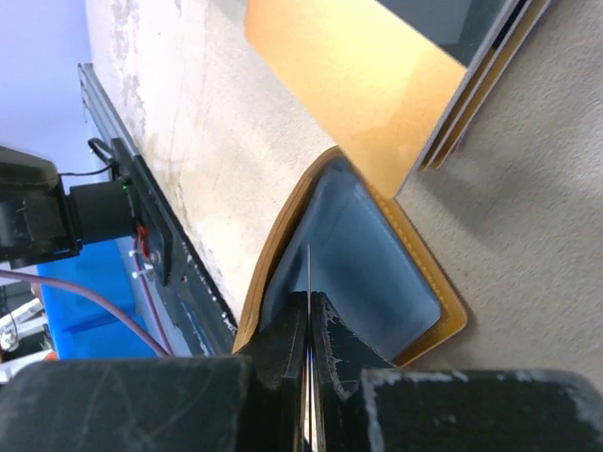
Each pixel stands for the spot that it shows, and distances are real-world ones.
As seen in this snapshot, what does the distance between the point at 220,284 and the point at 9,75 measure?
490 millimetres

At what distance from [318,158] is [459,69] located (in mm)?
81

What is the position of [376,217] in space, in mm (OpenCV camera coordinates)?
(26, -3, 143)

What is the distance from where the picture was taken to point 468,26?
0.242 feet

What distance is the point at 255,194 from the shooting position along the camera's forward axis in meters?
0.230

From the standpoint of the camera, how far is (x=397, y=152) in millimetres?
94

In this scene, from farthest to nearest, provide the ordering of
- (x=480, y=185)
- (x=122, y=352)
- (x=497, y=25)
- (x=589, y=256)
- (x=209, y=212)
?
(x=122, y=352) > (x=209, y=212) > (x=480, y=185) > (x=589, y=256) > (x=497, y=25)

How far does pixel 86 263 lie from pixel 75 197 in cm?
25.9

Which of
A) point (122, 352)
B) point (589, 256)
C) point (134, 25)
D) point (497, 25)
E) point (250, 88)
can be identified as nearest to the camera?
point (497, 25)

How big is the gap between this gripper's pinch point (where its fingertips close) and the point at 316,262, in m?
0.022

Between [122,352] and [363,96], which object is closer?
[363,96]

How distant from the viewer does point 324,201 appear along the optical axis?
0.518 ft

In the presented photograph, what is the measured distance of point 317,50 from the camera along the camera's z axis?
0.365 ft

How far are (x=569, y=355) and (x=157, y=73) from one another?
13.28 inches

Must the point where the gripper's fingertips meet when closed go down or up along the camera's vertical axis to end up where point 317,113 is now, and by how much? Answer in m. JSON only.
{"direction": "up", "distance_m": 0.060}

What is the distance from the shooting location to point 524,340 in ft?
0.360

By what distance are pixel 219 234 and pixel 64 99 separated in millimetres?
485

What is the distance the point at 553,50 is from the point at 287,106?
0.378ft

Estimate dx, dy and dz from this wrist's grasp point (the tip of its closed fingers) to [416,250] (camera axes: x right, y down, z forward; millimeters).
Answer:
(35, -20, -14)

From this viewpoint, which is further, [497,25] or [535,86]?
[535,86]

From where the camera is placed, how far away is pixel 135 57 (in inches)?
14.96

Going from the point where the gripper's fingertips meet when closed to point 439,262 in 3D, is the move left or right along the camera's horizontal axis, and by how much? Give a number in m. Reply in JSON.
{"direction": "right", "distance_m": 0.041}

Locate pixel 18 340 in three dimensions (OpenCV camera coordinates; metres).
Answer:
(-1.008, 0.408, 1.472)

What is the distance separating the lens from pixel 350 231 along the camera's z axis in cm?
15.4

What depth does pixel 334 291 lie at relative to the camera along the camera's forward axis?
163mm

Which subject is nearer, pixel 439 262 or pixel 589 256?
pixel 589 256

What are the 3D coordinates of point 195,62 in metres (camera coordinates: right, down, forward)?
(-0.068, -0.105, 0.265)
